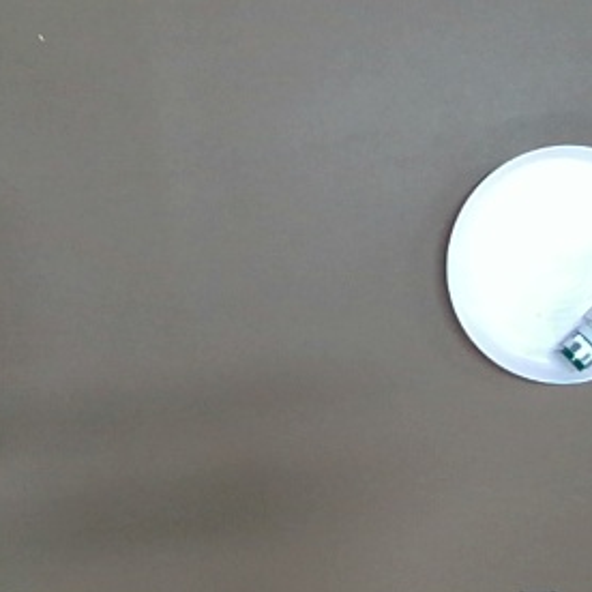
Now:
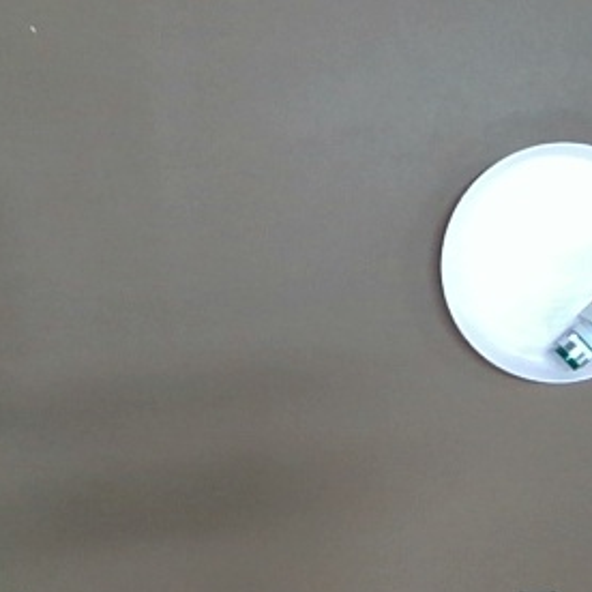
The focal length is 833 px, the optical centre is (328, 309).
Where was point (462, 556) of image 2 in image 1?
[469, 558]
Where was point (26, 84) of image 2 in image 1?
[35, 92]
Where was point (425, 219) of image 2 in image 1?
[431, 222]
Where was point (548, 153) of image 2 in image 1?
[551, 155]
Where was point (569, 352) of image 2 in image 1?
[574, 353]
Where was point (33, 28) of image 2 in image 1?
[41, 37]
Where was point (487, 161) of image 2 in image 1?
[492, 165]
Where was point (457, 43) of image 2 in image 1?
[461, 48]
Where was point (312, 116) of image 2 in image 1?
[317, 122]
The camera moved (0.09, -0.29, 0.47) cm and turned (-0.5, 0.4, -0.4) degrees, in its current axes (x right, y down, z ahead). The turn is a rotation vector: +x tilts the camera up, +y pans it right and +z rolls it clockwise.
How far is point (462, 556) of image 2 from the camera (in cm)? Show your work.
In image 1: (469, 558)
Lens distortion: small
Corrected for the turn = (469, 558) rotated by (0.5, -0.4, 0.4) degrees = (461, 551)
Shift in y = 551 - 556 = -5 px, too small to triangulate
Estimated depth: about 68.4 cm
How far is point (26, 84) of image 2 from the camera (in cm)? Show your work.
In image 1: (35, 92)
Lens distortion: small
Corrected for the turn = (35, 92) rotated by (0.5, -0.4, 0.4) degrees = (29, 82)
Shift in x = 29 - 26 = 3 px, too small to triangulate
Estimated depth: about 63.8 cm
